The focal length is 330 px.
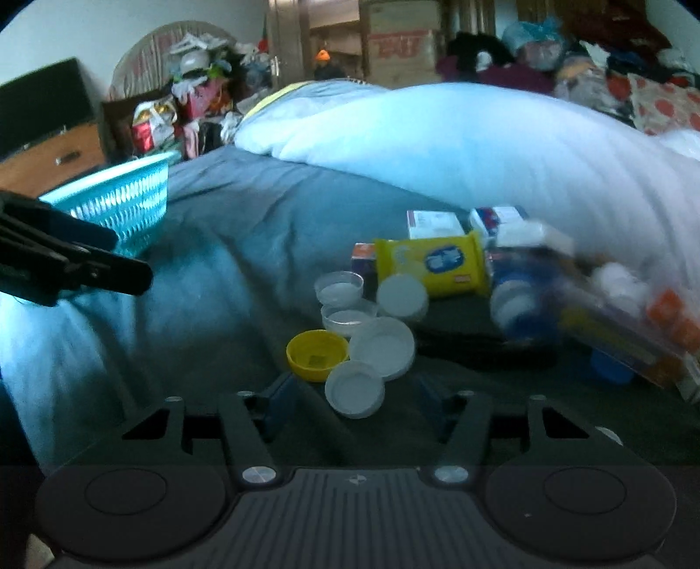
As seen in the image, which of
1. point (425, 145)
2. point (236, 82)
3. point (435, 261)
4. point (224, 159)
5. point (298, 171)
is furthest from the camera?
point (236, 82)

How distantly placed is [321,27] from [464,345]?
224.46 inches

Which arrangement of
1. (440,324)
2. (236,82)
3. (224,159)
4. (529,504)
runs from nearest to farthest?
(529,504), (440,324), (224,159), (236,82)

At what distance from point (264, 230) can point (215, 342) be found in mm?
195

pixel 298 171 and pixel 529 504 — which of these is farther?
pixel 298 171

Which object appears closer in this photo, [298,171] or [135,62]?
[298,171]

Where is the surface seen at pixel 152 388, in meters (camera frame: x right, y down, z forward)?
(-0.140, 0.058, 0.187)

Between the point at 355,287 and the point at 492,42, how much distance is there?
5.597ft

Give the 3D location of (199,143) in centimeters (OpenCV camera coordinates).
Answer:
(-87.3, -87.7, 151.2)

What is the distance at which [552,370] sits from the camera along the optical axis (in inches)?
7.11

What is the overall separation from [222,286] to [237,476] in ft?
0.836

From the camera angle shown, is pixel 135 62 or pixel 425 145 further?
pixel 135 62

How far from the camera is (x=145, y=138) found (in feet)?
4.201

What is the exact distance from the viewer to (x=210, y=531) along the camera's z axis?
39 mm

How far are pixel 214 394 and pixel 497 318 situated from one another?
0.197 metres

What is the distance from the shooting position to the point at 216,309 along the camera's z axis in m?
0.257

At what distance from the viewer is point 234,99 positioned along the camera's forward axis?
174.6 centimetres

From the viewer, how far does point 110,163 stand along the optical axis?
3.977 ft

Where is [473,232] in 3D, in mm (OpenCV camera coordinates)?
(101, -61, 270)

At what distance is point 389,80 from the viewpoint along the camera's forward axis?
55.44 inches

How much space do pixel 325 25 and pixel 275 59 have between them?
128.42 inches

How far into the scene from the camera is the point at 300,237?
36.4 cm

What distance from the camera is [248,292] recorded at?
0.271m
